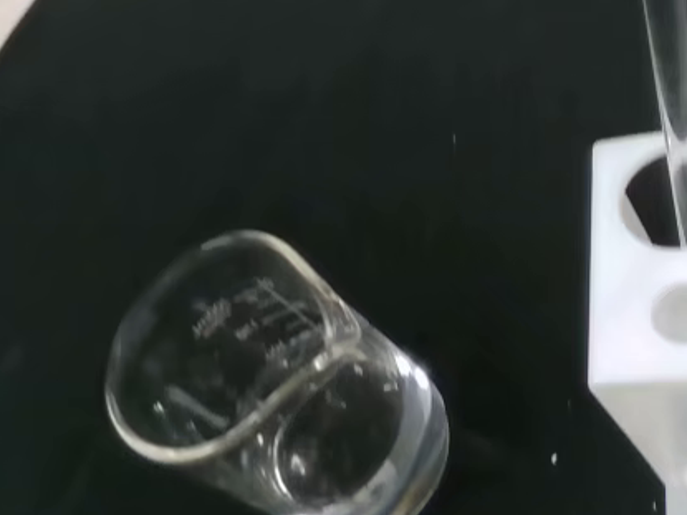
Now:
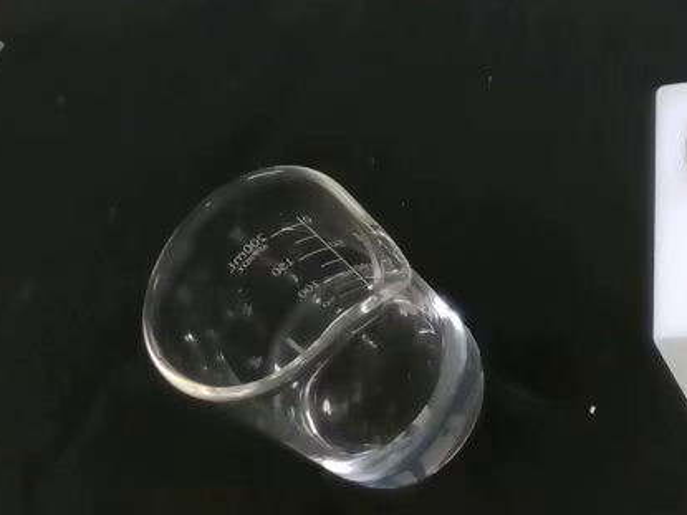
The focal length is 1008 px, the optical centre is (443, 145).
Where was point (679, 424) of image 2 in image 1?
[638, 471]
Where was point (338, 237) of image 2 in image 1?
[299, 299]
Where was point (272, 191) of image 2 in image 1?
[228, 259]
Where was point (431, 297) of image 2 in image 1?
[392, 352]
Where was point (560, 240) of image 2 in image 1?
[523, 293]
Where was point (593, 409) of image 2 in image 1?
[554, 458]
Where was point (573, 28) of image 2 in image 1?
[533, 86]
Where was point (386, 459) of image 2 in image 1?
[356, 514]
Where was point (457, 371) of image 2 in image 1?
[421, 424]
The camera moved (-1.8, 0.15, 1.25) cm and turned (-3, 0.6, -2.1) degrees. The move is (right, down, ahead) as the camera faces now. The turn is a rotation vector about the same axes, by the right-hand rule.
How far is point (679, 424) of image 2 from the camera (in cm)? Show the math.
Same point in image 1: (638, 471)
Lens distortion: small
Without the rotation = (638, 471) rotated by (3, -0.6, 2.1) degrees = (613, 420)
Shift in x = 613 - 679 = -66 px
Pixels from centre = 613 - 443 = 170 px
Depth = (focal length × move right - pixels from centre × move ahead) / shift = (1008 × (-1.8) - 170 × 1.25) / (-66) = (-1814.4 - 212.5) / (-66) = -2026.9 / (-66) = 30.7 cm
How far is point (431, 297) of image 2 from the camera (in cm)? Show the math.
Same point in image 1: (392, 352)
Lens distortion: small
Without the rotation = (392, 352) rotated by (3, -0.6, 2.1) degrees = (375, 295)
Shift in x = 375 - 431 = -56 px
Pixels from centre = 375 - 443 = -68 px
Depth = (focal length × move right - pixels from centre × move ahead) / shift = (1008 × (-1.8) - (-68) × 1.25) / (-56) = (-1814.4 - (-85)) / (-56) = -1729.4 / (-56) = 30.9 cm
